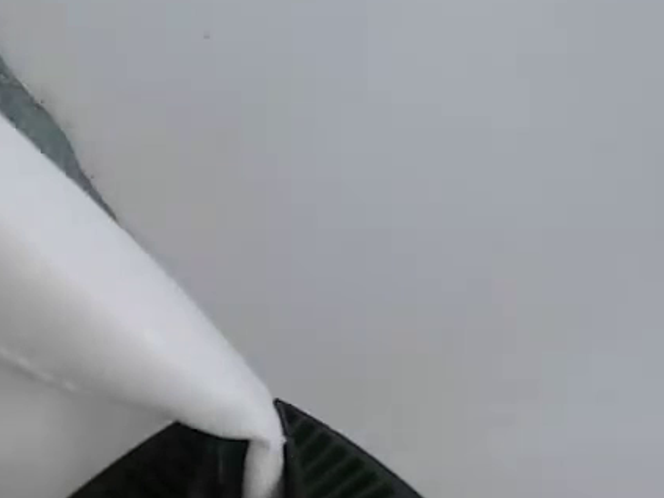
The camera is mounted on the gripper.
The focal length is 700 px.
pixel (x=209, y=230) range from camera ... 21.7in.
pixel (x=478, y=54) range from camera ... 17.0in.
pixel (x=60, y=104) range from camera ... 19.3in.
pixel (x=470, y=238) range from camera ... 20.4in.
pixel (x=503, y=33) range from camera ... 16.6in.
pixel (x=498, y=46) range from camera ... 16.8in.
